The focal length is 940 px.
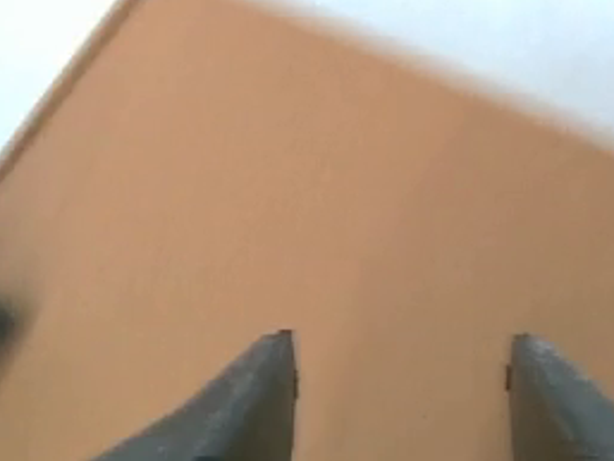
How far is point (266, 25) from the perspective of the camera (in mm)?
321

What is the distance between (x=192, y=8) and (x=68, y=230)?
0.291 feet

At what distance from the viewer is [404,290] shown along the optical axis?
26.0 centimetres

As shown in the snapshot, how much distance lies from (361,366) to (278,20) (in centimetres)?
12.7

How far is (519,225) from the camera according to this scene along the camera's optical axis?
0.255 meters

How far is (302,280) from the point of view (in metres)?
0.273

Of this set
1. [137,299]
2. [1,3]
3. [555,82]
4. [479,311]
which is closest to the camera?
[479,311]

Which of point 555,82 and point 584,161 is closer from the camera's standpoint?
point 584,161

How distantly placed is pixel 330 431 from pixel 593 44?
18.3 centimetres

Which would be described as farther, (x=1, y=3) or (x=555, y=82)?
(x=1, y=3)

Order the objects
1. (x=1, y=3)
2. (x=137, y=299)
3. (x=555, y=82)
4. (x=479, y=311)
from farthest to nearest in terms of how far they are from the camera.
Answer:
(x=1, y=3)
(x=555, y=82)
(x=137, y=299)
(x=479, y=311)

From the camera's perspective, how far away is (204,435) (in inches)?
4.03

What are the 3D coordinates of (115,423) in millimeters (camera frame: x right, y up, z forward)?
(-55, -56, 277)

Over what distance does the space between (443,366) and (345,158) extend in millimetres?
74

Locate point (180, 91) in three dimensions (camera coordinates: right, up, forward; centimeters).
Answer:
(-4.2, 4.6, 32.1)

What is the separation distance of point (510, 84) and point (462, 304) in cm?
12.8

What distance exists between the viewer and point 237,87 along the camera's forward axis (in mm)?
313

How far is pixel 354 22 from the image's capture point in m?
0.393

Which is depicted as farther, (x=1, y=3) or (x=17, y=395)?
(x=1, y=3)

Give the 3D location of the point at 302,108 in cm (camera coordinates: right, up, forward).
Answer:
(-0.1, 3.8, 30.0)

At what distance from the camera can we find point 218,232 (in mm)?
291

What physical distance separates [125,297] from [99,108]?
73mm

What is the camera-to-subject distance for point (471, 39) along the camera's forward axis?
0.366 metres
